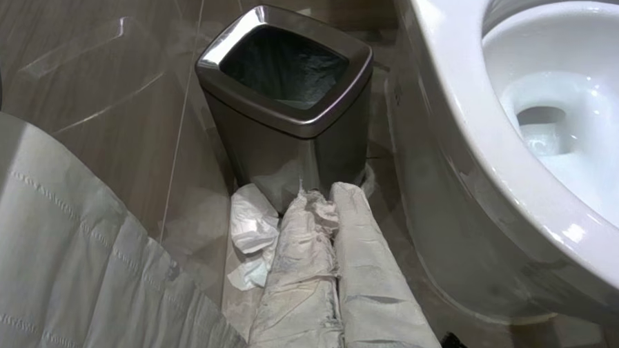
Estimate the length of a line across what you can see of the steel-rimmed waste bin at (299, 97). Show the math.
Actual span ≈ 24.3 cm
Endpoints: (217, 128), (371, 71)
Apparent span = √((371 − 217)² + (128 − 71)²) = 164 px
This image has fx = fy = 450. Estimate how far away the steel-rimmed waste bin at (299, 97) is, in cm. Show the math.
Depth = focal length × actual span ÷ apparent span = 450 × 24.3 ÷ 164 = 66.7 cm
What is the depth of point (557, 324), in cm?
67.9
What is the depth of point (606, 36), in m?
0.537
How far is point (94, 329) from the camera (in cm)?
22.1
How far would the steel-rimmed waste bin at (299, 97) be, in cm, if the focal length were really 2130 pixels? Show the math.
Depth = focal length × actual span ÷ apparent span = 2130 × 24.3 ÷ 164 = 315.6 cm
